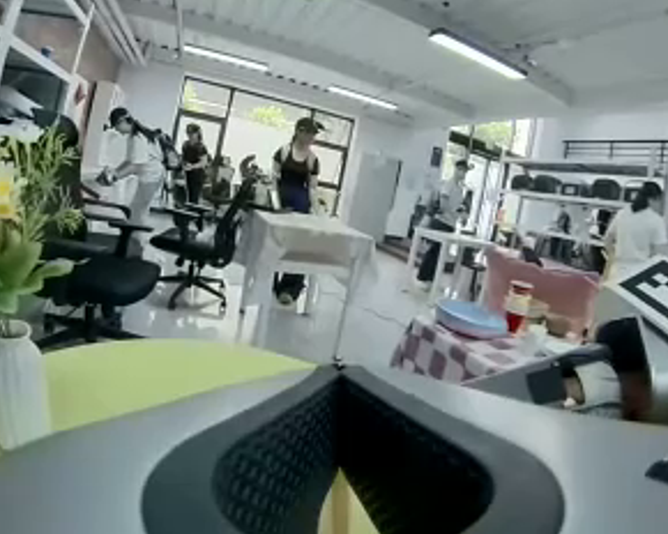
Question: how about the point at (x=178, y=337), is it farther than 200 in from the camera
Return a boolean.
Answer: false

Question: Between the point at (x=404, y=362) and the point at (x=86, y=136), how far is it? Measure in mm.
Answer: 5147 mm

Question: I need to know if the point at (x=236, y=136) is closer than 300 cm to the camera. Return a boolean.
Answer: false

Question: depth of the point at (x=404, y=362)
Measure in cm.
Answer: 118.2 cm

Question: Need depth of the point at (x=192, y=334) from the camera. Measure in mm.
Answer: 2175 mm

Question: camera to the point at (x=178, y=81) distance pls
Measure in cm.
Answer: 465.1 cm

